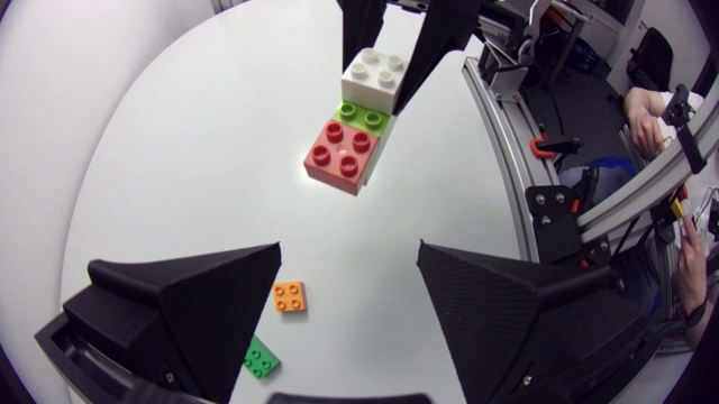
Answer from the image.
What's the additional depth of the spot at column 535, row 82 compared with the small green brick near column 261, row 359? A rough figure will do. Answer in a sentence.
Seen from the camera, the spot at column 535, row 82 lies further off than the small green brick near column 261, row 359 by about 1198 mm.
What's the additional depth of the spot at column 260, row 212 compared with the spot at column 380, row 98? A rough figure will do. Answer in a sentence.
Seen from the camera, the spot at column 260, row 212 lies further off than the spot at column 380, row 98 by about 180 mm.
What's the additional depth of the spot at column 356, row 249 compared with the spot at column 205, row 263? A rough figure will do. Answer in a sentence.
Seen from the camera, the spot at column 356, row 249 lies further off than the spot at column 205, row 263 by about 221 mm.
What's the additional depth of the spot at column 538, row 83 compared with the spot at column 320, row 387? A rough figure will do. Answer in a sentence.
Seen from the camera, the spot at column 538, row 83 lies further off than the spot at column 320, row 387 by about 1193 mm.
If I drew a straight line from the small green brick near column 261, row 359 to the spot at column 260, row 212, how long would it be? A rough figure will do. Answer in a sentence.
From the small green brick near column 261, row 359 to the spot at column 260, row 212 it is 181 mm.
